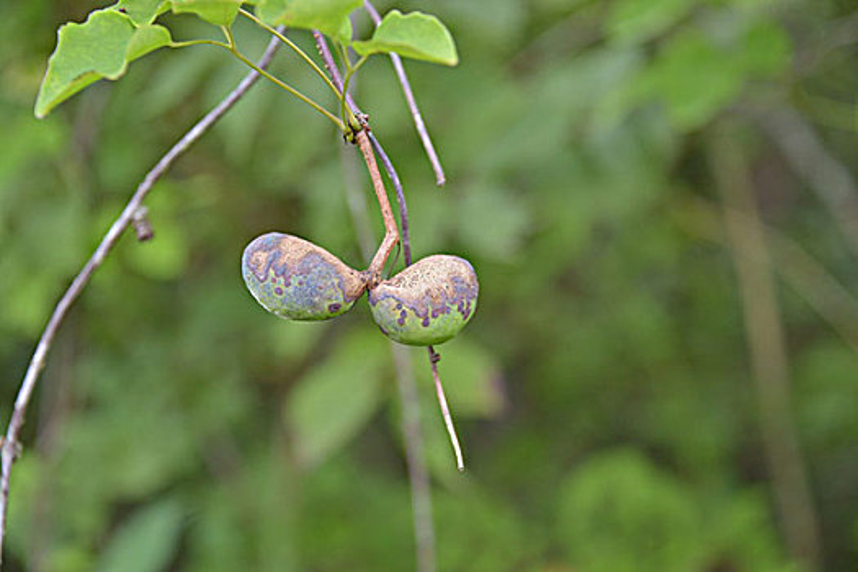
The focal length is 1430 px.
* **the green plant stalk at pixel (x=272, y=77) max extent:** 9.4 cm
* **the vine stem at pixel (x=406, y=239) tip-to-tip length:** 25.1 cm
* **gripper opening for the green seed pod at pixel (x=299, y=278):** 4.2 cm
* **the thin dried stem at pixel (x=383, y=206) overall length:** 7.7 cm
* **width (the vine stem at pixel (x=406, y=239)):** 0.4 cm
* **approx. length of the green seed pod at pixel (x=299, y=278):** 6.3 cm
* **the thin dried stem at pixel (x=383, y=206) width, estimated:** 0.5 cm
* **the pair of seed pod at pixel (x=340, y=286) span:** 12.3 cm
